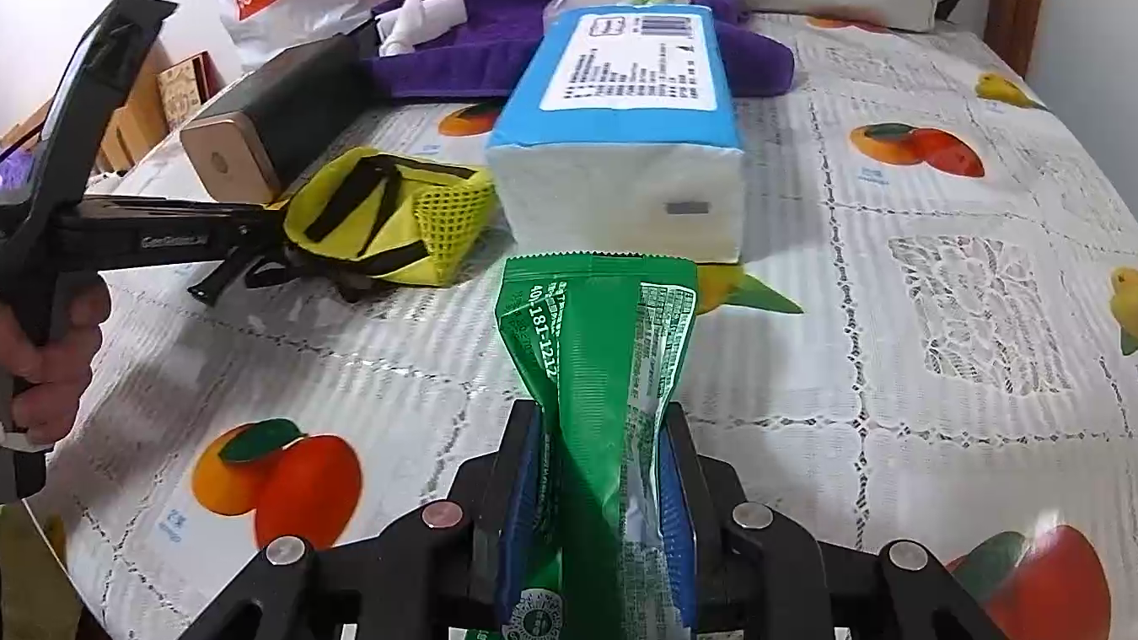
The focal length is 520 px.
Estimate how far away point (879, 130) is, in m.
0.262
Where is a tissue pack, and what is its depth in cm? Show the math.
Pixel: (612, 146)
Edge pixels: (491, 134), (738, 134)
Span in pixels = 738 - 491 = 247 px
True span ~ 8.5 cm
Depth = focal length * true span / span in pixels = 520 * 8.5 / 247 = 17.9 cm
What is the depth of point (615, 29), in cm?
23.7
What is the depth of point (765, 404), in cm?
15.1
